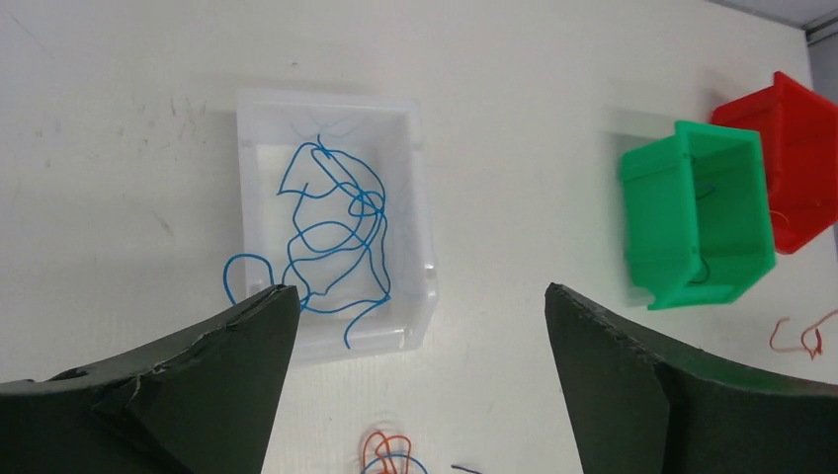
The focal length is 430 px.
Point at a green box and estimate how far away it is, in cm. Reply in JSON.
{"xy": [688, 178], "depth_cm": 38.9}
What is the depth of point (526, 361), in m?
0.393
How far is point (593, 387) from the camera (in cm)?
10.7
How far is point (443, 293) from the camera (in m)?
0.371
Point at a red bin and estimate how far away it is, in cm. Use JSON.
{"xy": [793, 118], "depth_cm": 50.5}
